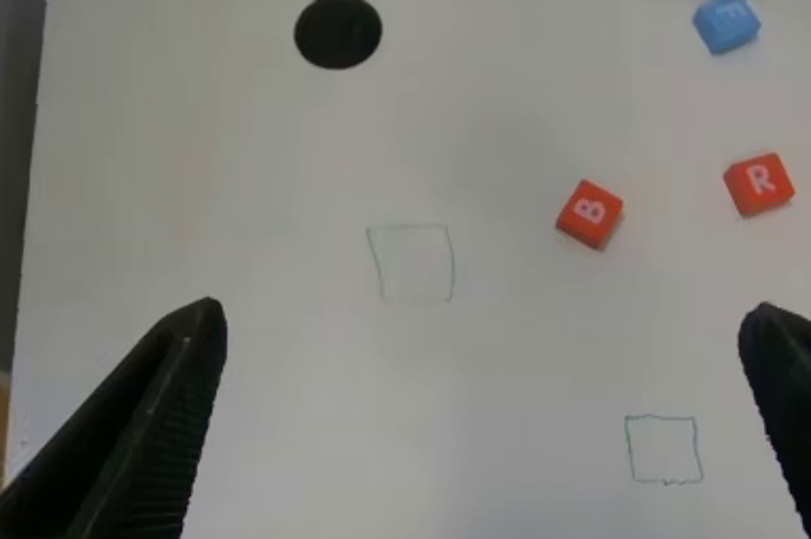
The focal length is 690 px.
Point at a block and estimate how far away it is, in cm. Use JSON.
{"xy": [591, 215], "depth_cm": 40.7}
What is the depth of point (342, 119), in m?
0.445
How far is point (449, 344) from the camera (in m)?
0.408
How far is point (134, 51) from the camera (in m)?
0.461
